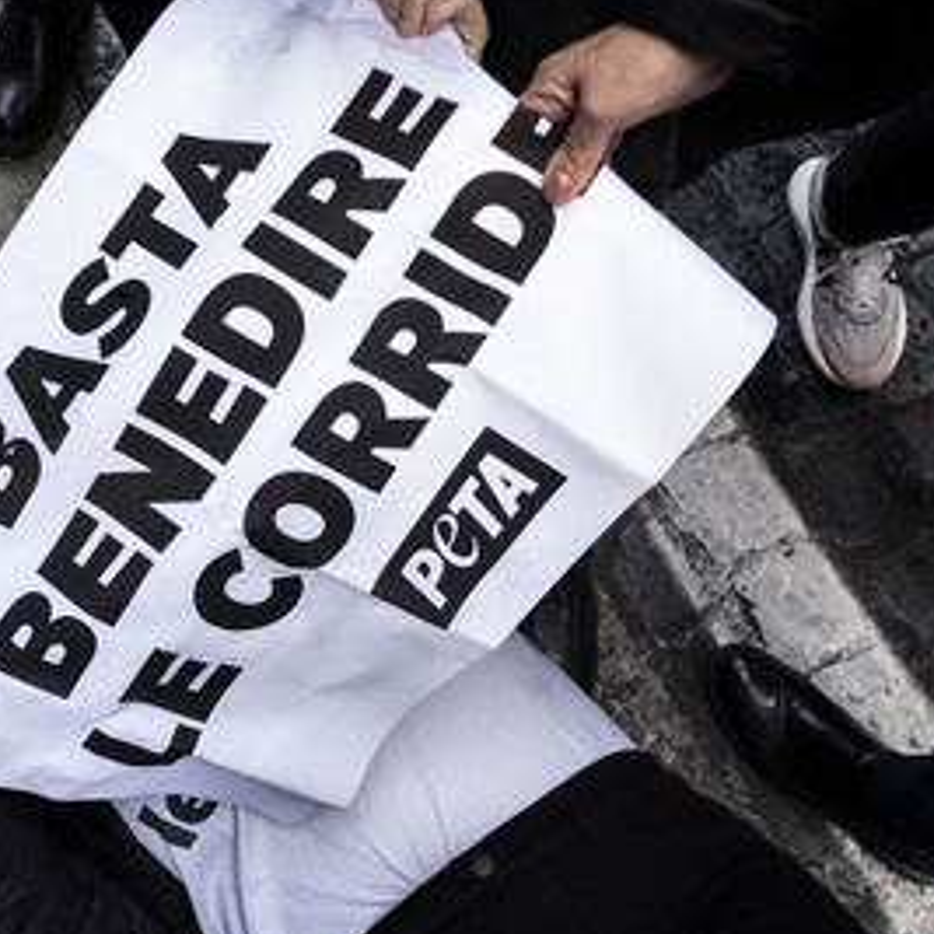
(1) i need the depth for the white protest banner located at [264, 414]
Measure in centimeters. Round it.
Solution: 85 centimetres
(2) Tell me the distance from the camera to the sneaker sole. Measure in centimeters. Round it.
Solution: 144 centimetres
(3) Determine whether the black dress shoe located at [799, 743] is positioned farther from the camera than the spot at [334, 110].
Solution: yep
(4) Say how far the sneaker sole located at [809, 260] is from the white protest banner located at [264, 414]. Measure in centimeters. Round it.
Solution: 84 centimetres
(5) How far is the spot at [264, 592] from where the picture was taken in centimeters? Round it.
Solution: 86 centimetres
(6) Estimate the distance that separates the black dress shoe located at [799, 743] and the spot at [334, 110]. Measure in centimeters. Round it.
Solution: 73 centimetres
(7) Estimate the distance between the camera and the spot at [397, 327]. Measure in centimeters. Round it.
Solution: 85 centimetres
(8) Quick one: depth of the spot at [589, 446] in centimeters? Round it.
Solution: 85 centimetres
